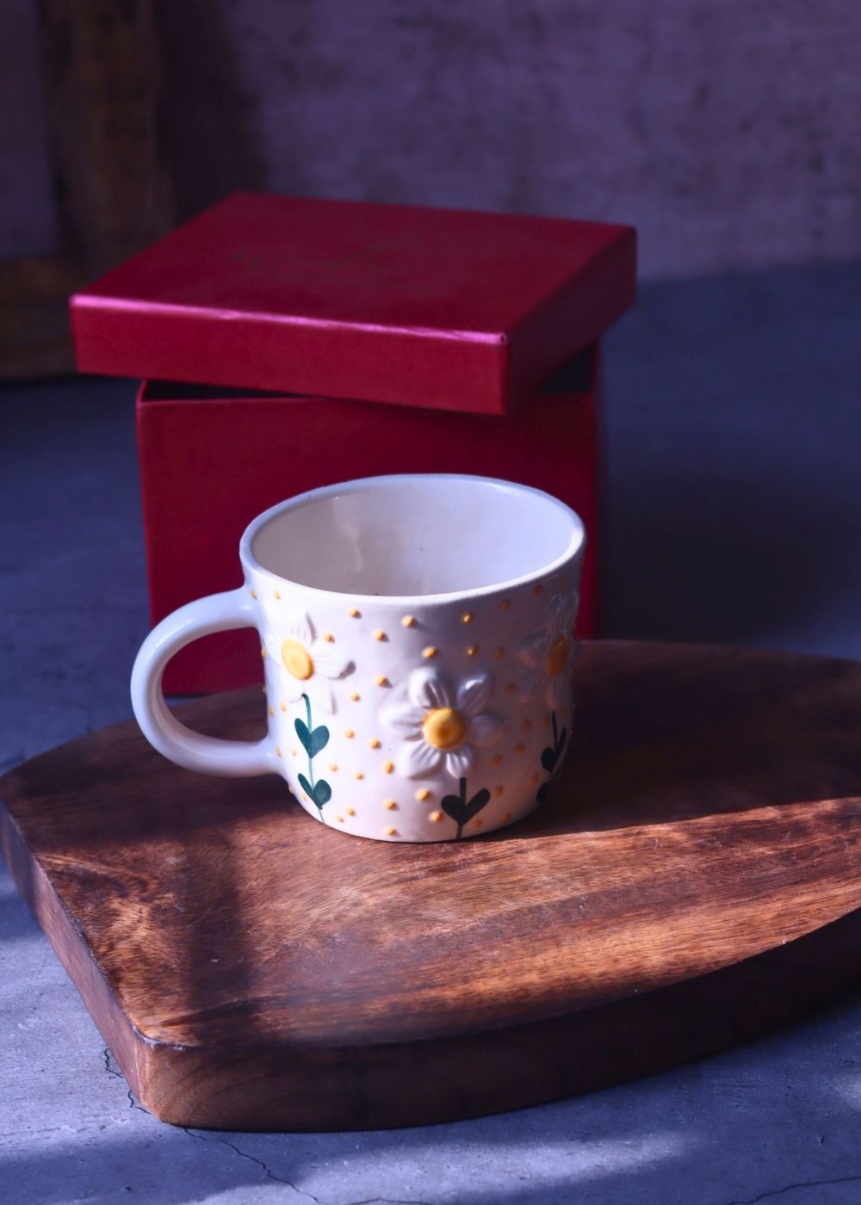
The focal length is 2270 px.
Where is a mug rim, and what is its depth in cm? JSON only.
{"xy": [412, 598], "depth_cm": 55.4}
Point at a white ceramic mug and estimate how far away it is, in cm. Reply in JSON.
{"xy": [396, 654], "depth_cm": 56.1}
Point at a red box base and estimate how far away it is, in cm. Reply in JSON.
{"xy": [322, 449], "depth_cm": 71.9}
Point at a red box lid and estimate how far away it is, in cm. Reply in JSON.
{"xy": [361, 299], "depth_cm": 72.3}
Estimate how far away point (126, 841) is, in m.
0.591
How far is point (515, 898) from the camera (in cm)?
56.3
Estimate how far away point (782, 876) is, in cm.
56.7
